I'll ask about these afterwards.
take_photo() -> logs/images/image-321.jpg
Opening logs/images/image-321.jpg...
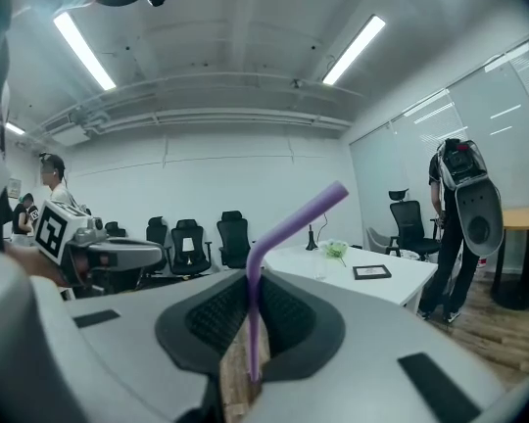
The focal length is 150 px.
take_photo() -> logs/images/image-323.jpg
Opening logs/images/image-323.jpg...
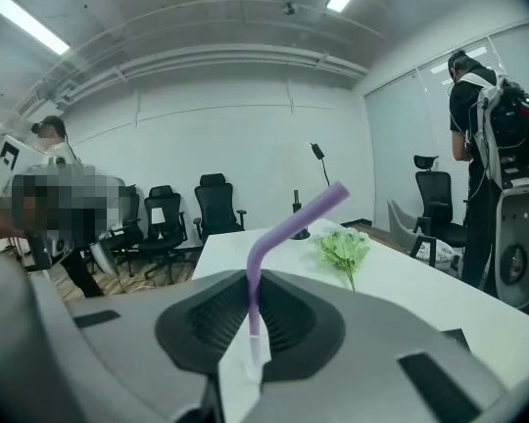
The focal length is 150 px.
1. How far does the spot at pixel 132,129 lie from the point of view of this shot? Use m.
The spot at pixel 132,129 lies at roughly 1.64 m from the camera.
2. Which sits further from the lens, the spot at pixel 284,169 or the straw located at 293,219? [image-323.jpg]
Depth comparison of the straw located at 293,219 and the spot at pixel 284,169: the farther is the spot at pixel 284,169.
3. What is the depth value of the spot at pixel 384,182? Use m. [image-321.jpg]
Along the camera's viewing axis, the spot at pixel 384,182 is 2.36 m out.
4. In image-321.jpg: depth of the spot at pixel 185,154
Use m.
The spot at pixel 185,154 has a depth from the camera of 2.45 m.
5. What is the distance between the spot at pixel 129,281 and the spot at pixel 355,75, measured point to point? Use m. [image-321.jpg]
distance from the spot at pixel 129,281 to the spot at pixel 355,75 is roughly 4.12 m
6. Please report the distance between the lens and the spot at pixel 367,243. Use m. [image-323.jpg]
Measured from the camera, the spot at pixel 367,243 is 0.38 m away.
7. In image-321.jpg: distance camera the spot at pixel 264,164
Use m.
The camera sees the spot at pixel 264,164 at a depth of 2.80 m.
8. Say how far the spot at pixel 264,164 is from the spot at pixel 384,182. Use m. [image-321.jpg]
The vector from the spot at pixel 264,164 to the spot at pixel 384,182 has a length of 2.35 m.
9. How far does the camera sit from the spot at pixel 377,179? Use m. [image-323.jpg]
The distance between the camera and the spot at pixel 377,179 comes out to 2.27 m.
